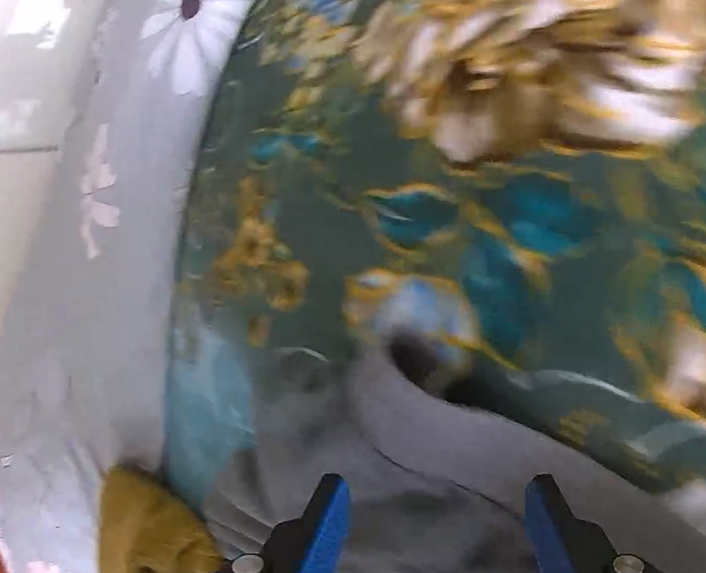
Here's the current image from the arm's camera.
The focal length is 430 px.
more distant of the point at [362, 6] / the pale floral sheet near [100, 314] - The pale floral sheet near [100, 314].
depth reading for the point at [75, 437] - 64.8 cm.
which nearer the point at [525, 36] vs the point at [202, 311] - The point at [525, 36].
